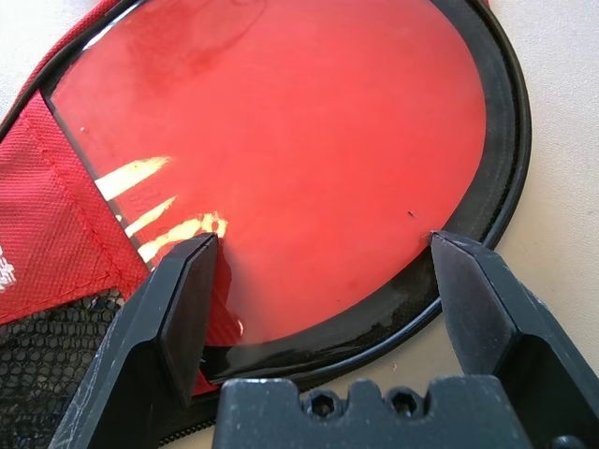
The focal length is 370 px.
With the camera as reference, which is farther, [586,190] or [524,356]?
[586,190]

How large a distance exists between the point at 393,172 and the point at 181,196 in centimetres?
7.8

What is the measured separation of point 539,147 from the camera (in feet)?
0.439

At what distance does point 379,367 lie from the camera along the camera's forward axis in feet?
0.389

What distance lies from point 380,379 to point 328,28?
0.136 m

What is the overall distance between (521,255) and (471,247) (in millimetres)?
36

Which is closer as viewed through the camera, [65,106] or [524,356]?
[524,356]

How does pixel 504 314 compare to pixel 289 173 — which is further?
pixel 289 173

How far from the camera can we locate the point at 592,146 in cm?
13.2

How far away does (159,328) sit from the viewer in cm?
7.4

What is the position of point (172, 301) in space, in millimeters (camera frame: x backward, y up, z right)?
(-83, -18, -28)

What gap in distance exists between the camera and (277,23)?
153 mm

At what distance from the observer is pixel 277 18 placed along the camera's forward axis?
6.05 inches

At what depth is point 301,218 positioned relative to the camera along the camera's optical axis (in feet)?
0.428

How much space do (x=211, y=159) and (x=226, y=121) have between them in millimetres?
17

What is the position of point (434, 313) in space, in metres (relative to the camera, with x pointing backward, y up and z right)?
(-0.121, -0.030, 0.046)

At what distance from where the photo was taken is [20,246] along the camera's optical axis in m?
0.129
